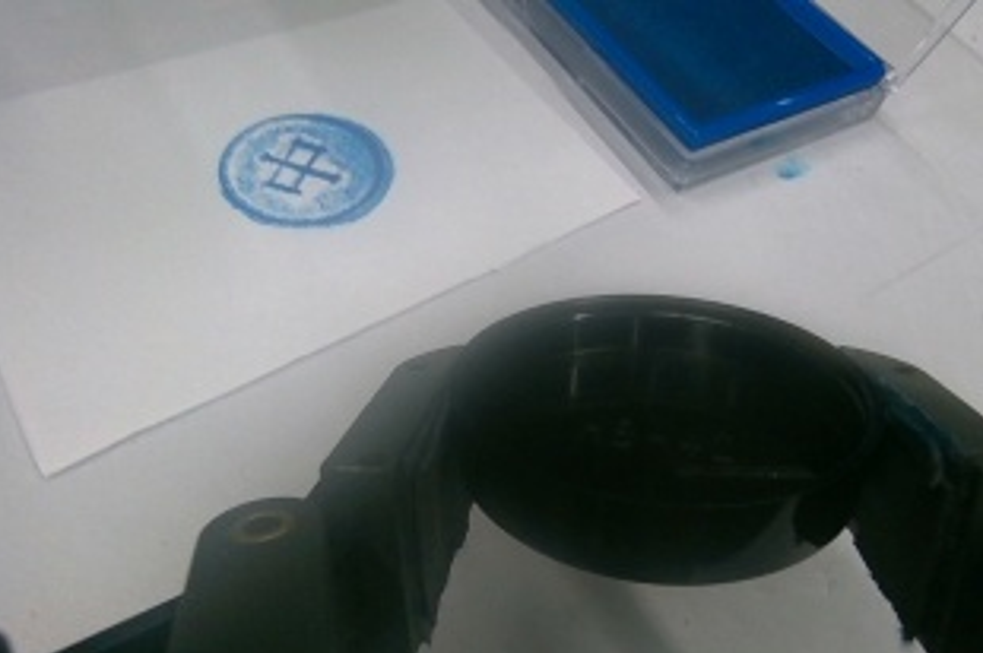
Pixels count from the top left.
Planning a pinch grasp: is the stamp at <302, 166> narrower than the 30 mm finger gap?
no
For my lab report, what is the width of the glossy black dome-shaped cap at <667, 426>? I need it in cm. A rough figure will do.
5 cm, roughly.
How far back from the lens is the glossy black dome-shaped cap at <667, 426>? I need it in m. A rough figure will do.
I'd estimate 0.09 m.
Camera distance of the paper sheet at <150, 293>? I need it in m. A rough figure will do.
Roughly 0.15 m.
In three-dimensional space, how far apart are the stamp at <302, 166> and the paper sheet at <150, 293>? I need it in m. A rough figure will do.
About 0.05 m.
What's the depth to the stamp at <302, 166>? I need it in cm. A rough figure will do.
The depth is 18 cm.
